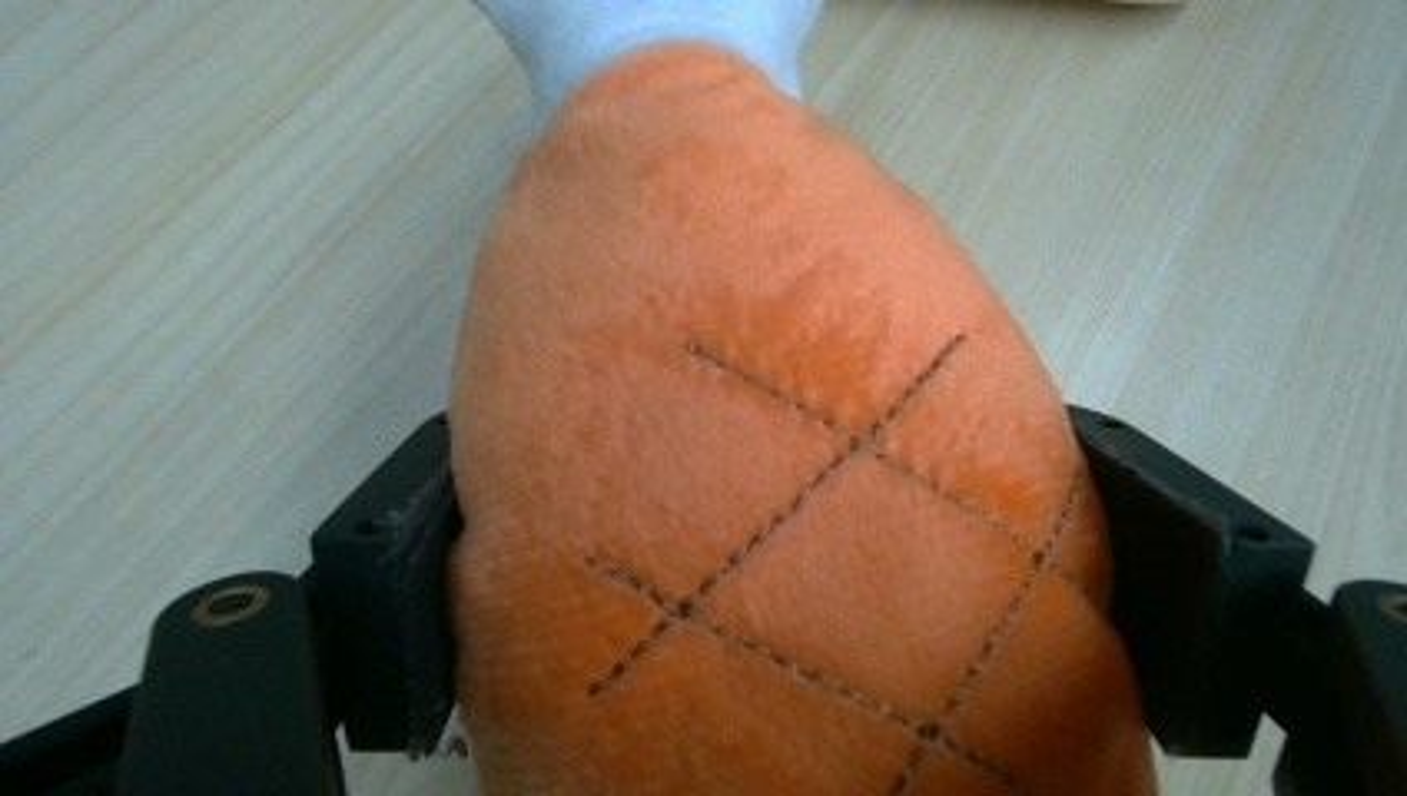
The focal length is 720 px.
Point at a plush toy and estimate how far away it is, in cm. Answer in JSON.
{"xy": [778, 568], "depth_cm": 6.4}
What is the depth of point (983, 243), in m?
0.163
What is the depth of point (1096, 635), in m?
0.072
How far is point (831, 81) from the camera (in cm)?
16.9
